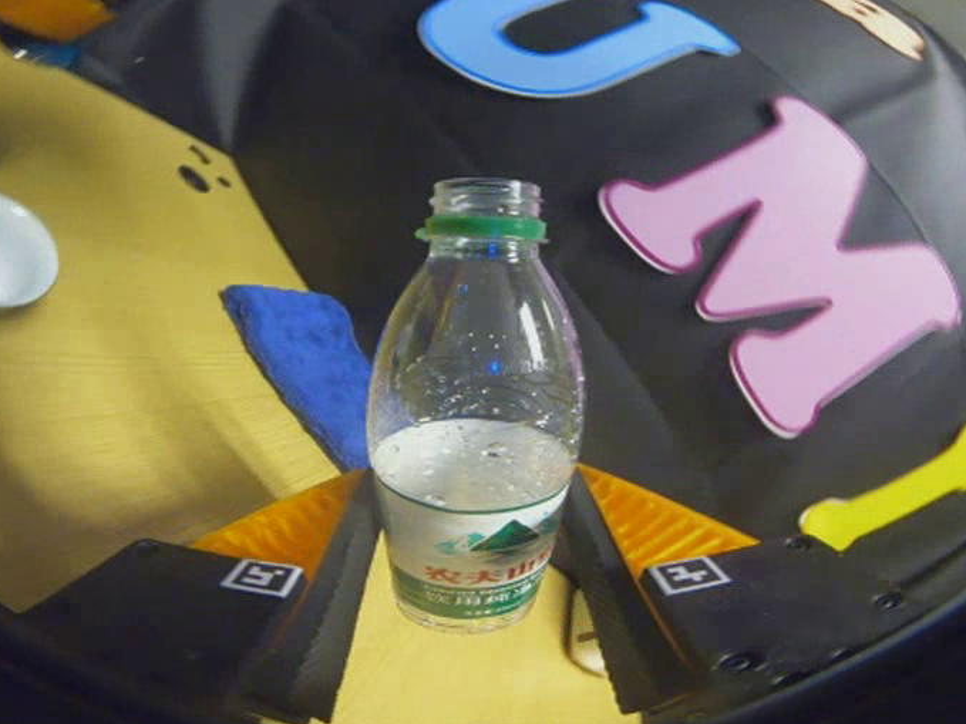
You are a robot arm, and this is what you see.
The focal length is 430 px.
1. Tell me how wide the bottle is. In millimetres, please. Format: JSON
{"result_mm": 59}
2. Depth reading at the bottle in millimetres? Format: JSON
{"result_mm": 106}
